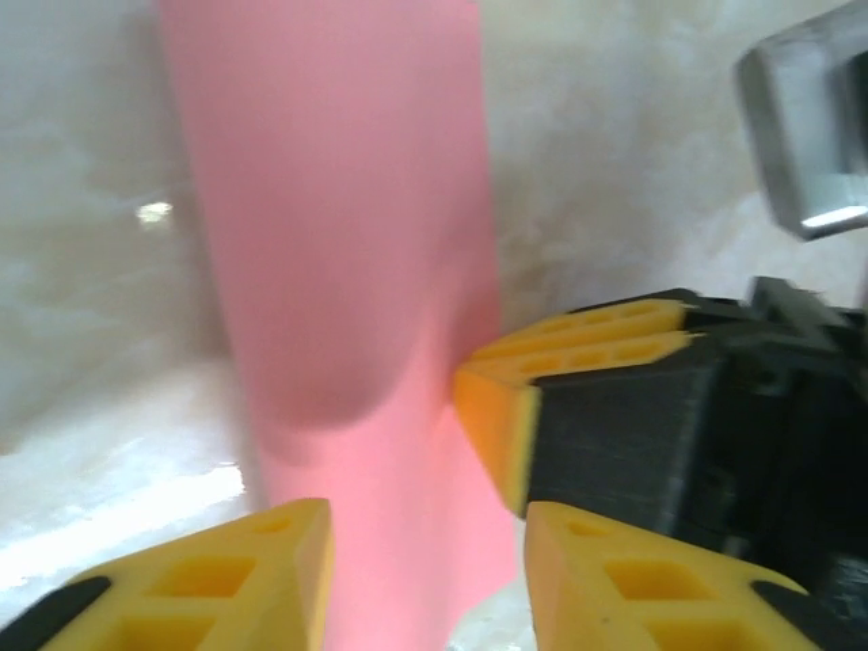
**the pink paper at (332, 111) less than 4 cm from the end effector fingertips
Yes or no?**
no

